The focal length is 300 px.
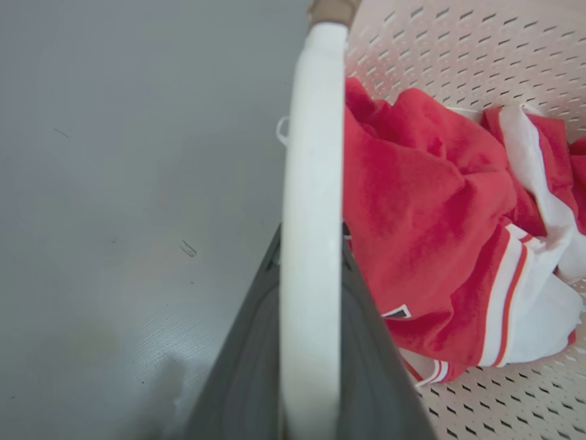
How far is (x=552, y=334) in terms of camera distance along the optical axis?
0.682 feet

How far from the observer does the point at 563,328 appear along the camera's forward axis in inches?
8.33

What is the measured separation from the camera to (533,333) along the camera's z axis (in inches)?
7.90

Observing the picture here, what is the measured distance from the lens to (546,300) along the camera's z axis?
0.664ft

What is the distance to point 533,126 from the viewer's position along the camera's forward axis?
0.21 meters

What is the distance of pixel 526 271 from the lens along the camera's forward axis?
0.585ft

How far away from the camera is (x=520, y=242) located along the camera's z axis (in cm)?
17.4
